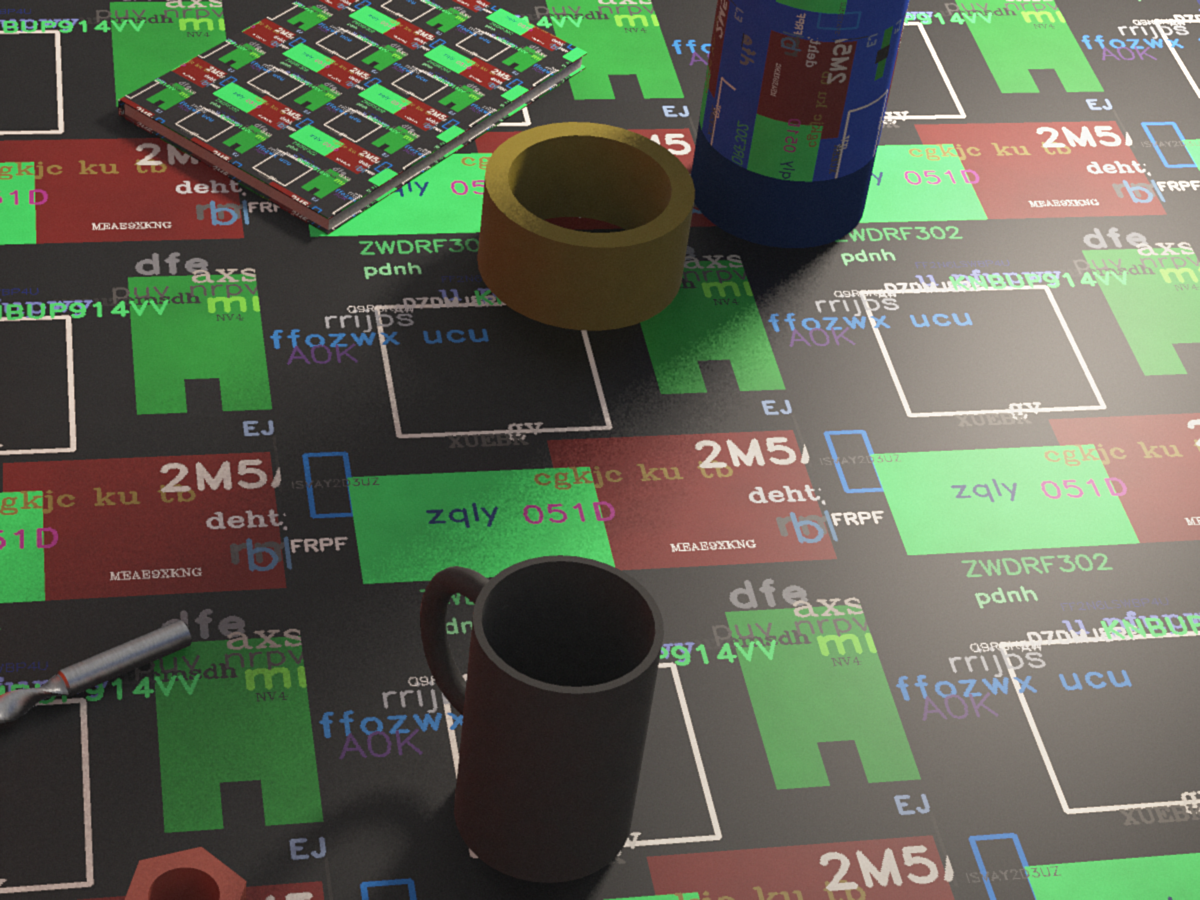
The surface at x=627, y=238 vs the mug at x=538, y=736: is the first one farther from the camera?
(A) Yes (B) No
A
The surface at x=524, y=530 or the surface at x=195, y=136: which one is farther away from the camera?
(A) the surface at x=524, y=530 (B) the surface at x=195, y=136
B
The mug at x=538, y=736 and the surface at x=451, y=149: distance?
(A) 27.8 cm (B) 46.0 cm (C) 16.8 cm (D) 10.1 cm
B
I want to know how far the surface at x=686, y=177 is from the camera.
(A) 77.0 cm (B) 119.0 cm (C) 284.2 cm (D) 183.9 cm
B
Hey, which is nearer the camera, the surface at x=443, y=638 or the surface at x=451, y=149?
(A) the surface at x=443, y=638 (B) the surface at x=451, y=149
A
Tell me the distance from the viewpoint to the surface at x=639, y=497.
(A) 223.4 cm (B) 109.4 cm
B
